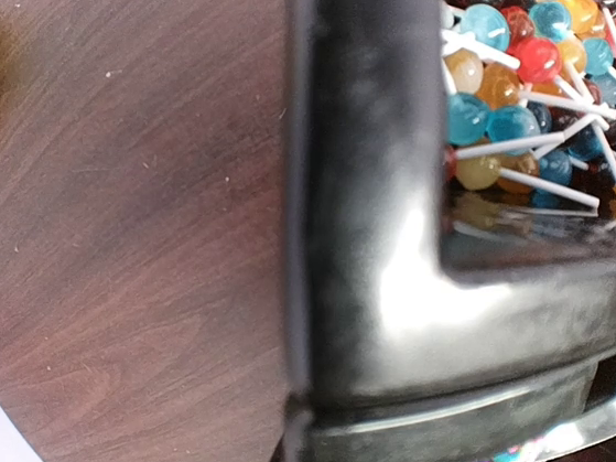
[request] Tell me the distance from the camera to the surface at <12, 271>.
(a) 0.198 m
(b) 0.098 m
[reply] (a) 0.198 m
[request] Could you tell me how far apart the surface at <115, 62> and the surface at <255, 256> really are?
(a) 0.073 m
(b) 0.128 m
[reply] (b) 0.128 m
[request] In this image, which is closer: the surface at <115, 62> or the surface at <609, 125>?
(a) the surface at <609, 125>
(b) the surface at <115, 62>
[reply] (a) the surface at <609, 125>
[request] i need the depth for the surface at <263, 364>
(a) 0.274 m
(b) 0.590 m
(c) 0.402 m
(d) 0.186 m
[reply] (d) 0.186 m
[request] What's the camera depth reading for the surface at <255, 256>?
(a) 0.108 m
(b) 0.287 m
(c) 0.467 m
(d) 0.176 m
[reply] (d) 0.176 m
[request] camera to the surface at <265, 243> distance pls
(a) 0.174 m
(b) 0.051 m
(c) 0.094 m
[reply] (a) 0.174 m
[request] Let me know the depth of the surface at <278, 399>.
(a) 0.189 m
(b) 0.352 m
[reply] (a) 0.189 m
